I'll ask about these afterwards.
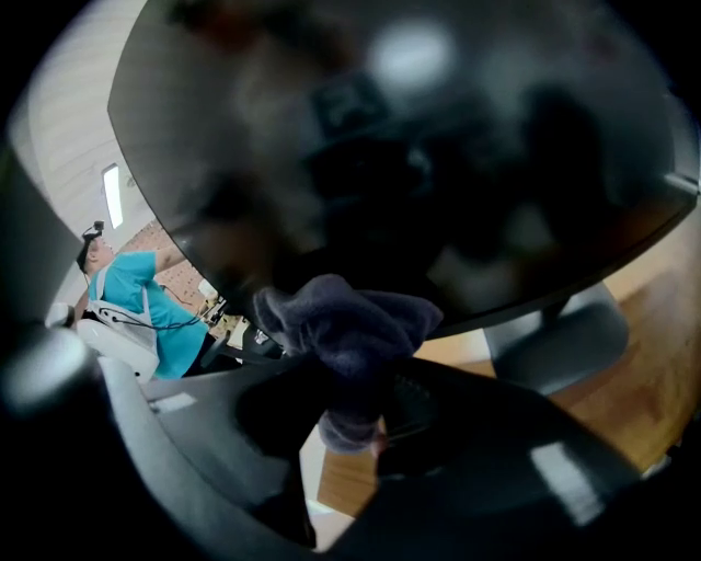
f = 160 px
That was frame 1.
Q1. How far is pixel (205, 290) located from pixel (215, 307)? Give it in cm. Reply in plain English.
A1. Roughly 39 cm.

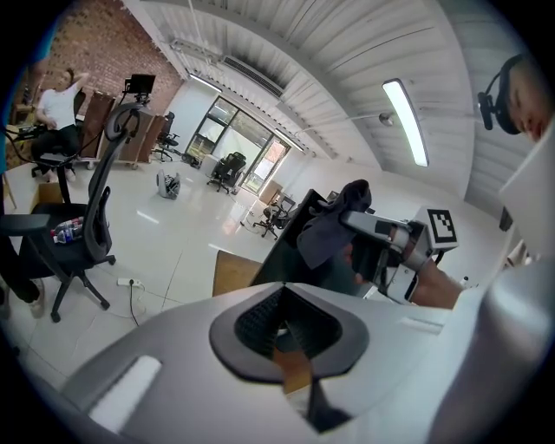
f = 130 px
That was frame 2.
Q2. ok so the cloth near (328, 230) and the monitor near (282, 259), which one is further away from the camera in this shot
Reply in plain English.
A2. The monitor is the farther one.

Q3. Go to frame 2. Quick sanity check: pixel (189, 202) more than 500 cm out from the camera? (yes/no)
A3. No

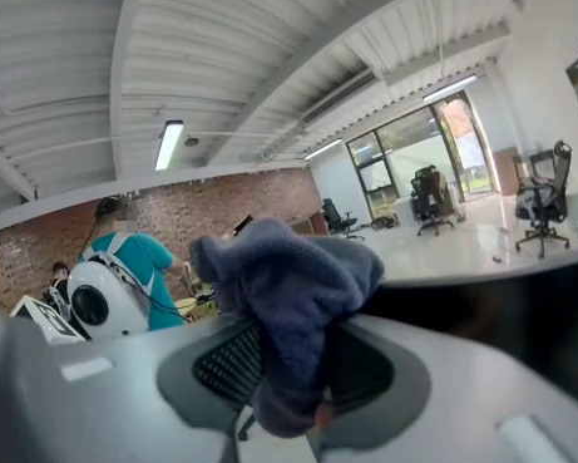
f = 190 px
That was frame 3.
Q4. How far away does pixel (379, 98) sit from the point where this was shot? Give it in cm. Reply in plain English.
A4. 337 cm, roughly.

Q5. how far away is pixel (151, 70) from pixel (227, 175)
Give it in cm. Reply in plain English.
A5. Estimated: 279 cm.

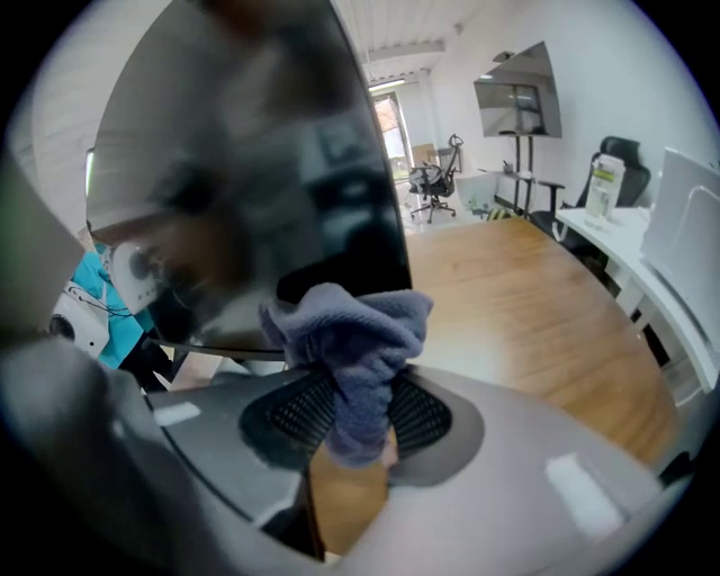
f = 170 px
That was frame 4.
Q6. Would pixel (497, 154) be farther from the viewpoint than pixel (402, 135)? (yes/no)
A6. No

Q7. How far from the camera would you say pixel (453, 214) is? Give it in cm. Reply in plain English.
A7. It's roughly 205 cm from the lens.

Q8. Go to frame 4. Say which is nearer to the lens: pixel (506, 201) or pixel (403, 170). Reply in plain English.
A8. Pixel (506, 201) is the nearer one.

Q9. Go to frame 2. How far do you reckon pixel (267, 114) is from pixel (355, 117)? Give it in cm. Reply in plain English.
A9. That's roughly 370 cm.

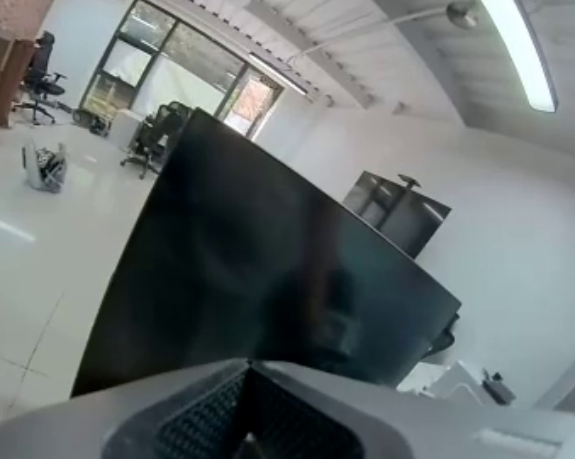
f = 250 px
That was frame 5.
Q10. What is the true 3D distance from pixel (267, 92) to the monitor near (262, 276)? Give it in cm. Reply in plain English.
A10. About 572 cm, straight-line.

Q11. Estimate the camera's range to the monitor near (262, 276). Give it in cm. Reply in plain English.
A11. About 25 cm from the camera.

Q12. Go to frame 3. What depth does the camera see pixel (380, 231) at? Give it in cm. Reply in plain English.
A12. Close to 433 cm.

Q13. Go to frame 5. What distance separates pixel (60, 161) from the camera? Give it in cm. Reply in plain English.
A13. Pixel (60, 161) sits about 159 cm away.

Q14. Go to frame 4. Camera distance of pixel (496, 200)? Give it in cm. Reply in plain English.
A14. Its depth is about 203 cm.

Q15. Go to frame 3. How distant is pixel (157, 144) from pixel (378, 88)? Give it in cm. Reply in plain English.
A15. 352 cm

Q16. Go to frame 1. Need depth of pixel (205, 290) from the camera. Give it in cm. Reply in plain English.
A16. It's 212 cm away.

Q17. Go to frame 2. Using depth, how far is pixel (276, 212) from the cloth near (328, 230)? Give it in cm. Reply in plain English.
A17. Roughly 244 cm.

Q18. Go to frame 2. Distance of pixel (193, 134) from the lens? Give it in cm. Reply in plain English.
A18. It's 387 cm away.

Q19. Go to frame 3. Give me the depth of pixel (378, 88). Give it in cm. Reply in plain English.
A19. I'd estimate 225 cm.

